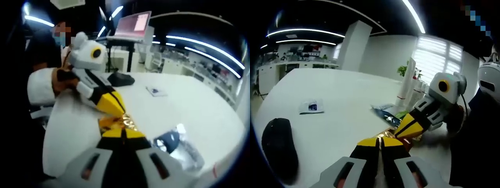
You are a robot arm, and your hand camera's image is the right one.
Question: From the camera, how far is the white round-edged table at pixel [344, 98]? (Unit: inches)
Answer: 9.8 in

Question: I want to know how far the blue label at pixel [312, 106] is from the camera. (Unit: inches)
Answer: 5.8 in

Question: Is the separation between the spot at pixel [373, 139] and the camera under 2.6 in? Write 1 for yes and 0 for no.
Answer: 0

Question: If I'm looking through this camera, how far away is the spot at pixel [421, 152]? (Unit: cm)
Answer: 12.1 cm

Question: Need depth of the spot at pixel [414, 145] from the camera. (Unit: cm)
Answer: 13.8 cm

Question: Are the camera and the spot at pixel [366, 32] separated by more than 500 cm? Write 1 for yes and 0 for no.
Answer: 0

